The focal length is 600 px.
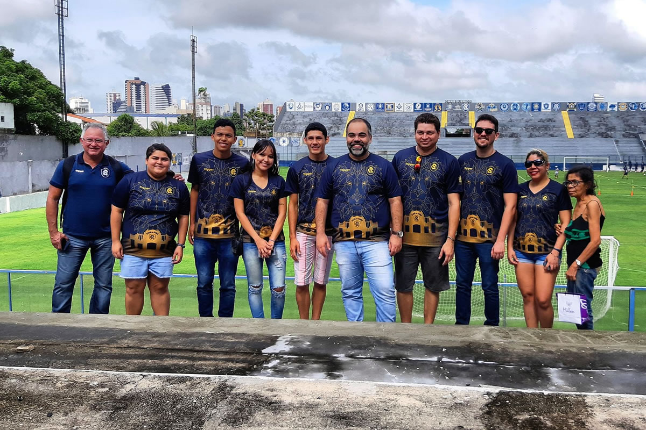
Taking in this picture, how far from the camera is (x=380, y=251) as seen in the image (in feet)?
16.2

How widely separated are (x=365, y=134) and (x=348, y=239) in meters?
0.89

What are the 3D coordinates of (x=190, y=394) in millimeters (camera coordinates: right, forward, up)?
(-699, 3139, -945)

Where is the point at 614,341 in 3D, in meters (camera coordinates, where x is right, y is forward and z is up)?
(2.02, 4.12, -0.87)

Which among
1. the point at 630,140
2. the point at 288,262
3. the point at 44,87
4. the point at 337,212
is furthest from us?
the point at 630,140

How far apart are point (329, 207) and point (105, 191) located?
209cm

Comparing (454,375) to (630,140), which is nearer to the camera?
(454,375)

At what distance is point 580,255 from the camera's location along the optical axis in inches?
208

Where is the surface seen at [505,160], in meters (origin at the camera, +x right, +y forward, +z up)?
(1.61, 5.27, 0.48)

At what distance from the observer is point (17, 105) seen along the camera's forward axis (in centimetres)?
3906

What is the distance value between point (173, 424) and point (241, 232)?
2861 millimetres

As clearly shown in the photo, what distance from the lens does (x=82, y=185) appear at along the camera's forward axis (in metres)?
5.43

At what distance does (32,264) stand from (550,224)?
1157 cm

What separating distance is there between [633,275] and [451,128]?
5835cm

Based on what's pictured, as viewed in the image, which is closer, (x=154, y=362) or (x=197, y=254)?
(x=154, y=362)

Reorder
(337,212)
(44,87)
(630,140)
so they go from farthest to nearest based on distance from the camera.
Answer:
(630,140) > (44,87) > (337,212)

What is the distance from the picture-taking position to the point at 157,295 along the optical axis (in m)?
5.43

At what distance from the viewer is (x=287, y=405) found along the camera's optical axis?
3020 mm

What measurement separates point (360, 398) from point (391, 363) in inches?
23.2

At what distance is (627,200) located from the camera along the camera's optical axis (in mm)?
27062

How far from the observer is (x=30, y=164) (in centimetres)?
3008

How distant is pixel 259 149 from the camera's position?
544 cm

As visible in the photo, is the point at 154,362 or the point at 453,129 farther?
the point at 453,129
